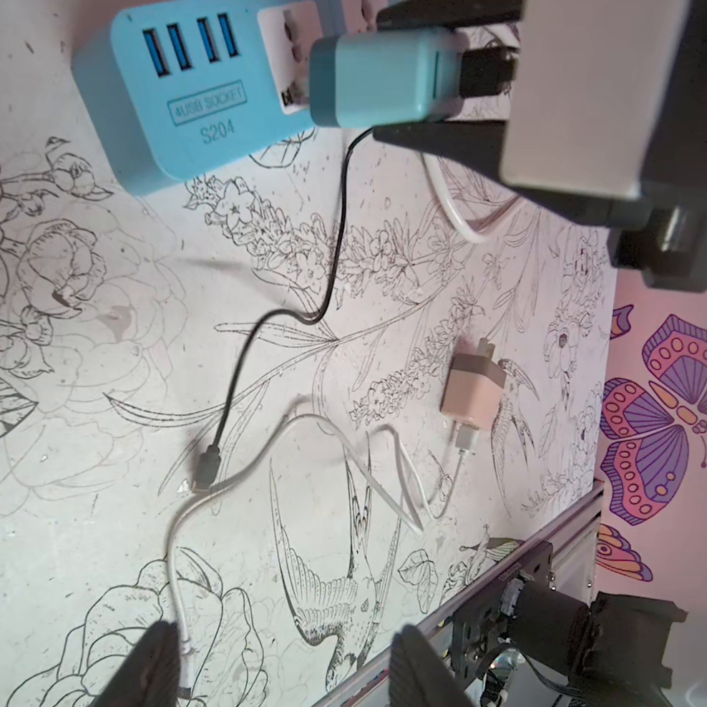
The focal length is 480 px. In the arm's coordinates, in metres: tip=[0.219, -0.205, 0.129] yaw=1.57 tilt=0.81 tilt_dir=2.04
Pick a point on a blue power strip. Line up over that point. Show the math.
Blue power strip: pixel (189, 78)
Where the gripper would land: (72, 488)
Gap right in the image ≈ 0.034 m
Gap up in the image ≈ 0.135 m
Image right, in the arm's axes = (cos(yaw), sin(yaw)) = (cos(1.57), sin(1.57)) = (0.001, 1.000)
Image up, in the arm's axes = (-sin(yaw), cos(yaw)) = (-1.000, 0.001)
Move = gap right × image right + gap up × image up = 0.034 × (0.001, 1.000) + 0.135 × (-1.000, 0.001) = (-0.135, 0.034) m
New position = tip + move = (0.219, -0.205) + (-0.135, 0.034) = (0.084, -0.171) m
Distance to move = √((-0.135)² + 0.034²) = 0.139 m
Already lined up (within 0.02 m)? 0.139 ≥ 0.02, so no
